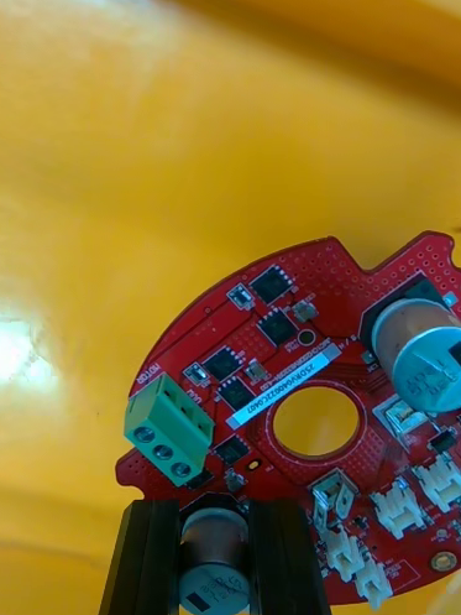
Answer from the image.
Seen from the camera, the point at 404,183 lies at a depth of 6.8 in.
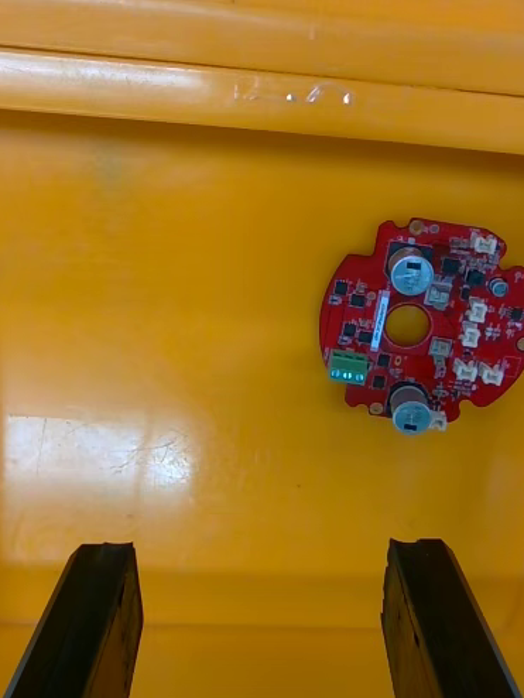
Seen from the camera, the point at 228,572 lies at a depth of 11.9 in.
